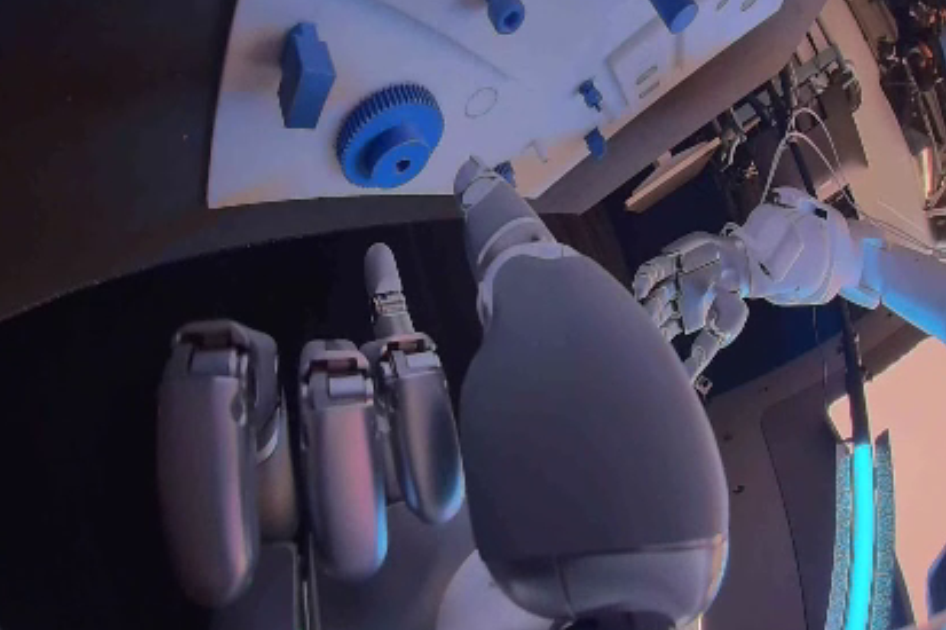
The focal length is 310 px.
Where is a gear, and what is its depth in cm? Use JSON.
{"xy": [392, 136], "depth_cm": 14.6}
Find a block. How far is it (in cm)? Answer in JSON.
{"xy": [308, 74], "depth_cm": 8.0}
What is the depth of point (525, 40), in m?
0.145
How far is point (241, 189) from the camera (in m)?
0.134
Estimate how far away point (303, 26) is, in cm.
8.5
